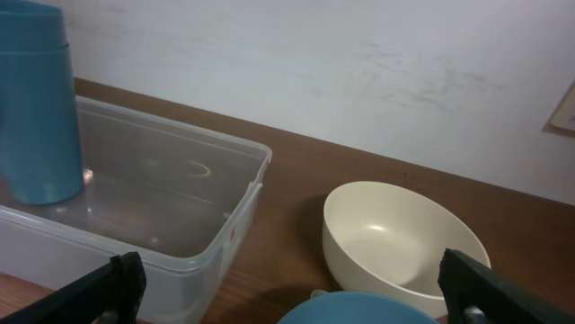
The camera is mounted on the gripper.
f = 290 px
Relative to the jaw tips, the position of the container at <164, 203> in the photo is higher.
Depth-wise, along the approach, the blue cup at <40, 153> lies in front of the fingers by 0.198 m.
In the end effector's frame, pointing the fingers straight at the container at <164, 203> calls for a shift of 0.153 m to the left and 0.131 m down.
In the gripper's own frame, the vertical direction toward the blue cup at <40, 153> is down.
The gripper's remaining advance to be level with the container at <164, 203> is 0.239 m.
